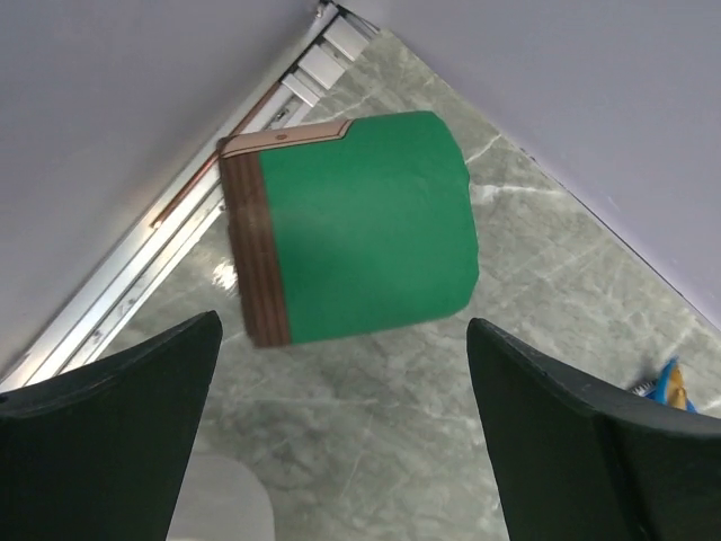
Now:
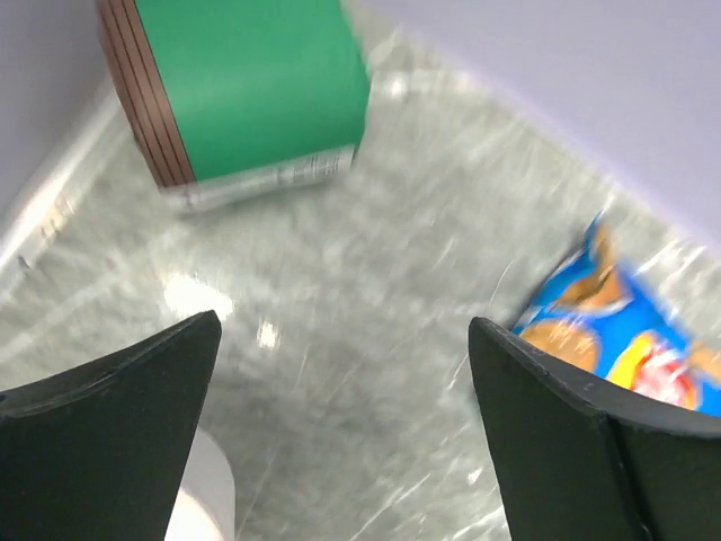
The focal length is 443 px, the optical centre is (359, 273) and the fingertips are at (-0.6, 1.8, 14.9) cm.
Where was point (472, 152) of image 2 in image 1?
[555, 266]
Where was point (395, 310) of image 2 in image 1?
[452, 426]
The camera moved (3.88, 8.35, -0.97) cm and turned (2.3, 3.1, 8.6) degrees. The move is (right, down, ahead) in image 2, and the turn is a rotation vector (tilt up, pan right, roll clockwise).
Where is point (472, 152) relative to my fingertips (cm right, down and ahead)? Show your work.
Same point in image 1: (555, 266)
Lens distortion: small
Corrected for the turn = (555, 266) rotated by (-2.3, -3.1, -8.6) degrees = (525, 257)
Disparity in y = 257 - 152 = 105 px
Pixels from centre = 257 - 273 = -16 px
Depth = (focal length * move down - pixels from centre * move ahead) / disparity = (443 * 8.35 - (-16) * (-0.97)) / 105 = (3699.05 - 15.52) / 105 = 3683.53 / 105 = 35.1 cm
Right of the camera = (x - centre x) * depth / focal length = (472 - 359) * 35.1 / 443 = 9.0 cm
Down from the camera = (y - centre y) * depth / focal length = (152 - 273) * 35.1 / 443 = -9.6 cm
Offset = (right, down, depth) - fingertips = (9.0, -9.6, 35.1) - (-0.6, 1.8, 14.9) = (9.6, -11.4, 20.2) cm
Is that point where the fingertips would close? no
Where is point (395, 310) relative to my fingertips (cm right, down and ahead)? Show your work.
Same point in image 1: (452, 426)
Lens distortion: small
Corrected for the turn = (452, 426) rotated by (-2.3, -3.1, -8.6) degrees = (452, 430)
Disparity in y = 430 - 310 = 120 px
Pixels from centre = 430 - 273 = 157 px
Depth = (focal length * move down - pixels from centre * move ahead) / disparity = (443 * 8.35 - 157 * (-0.97)) / 120 = (3699.05 - (-152.29)) / 120 = 3851.34 / 120 = 32.1 cm
Right of the camera = (x - centre x) * depth / focal length = (395 - 359) * 32.1 / 443 = 2.6 cm
Down from the camera = (y - centre y) * depth / focal length = (310 - 273) * 32.1 / 443 = 2.7 cm
Offset = (right, down, depth) - fingertips = (2.6, 2.7, 32.1) - (-0.6, 1.8, 14.9) = (3.2, 0.9, 17.2) cm
Is that point where the fingertips would close? no
